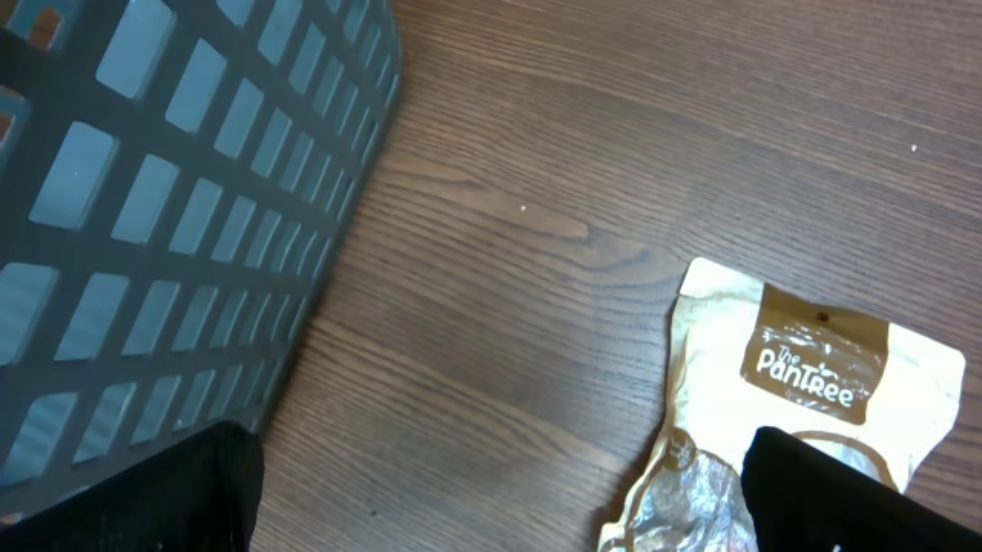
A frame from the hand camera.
The left/right displacement of the grey lattice basket at pixel [195, 109] relative to the tool tip is 8.9 cm to the left.
I need to move sideways to line up with the tan Pantree snack pouch at pixel [792, 365], and the move is 16.6 cm to the right.
The tan Pantree snack pouch at pixel [792, 365] appears at a camera distance of 27.4 cm.
Along the camera's viewing axis, the grey lattice basket at pixel [195, 109] is 15.0 cm out.
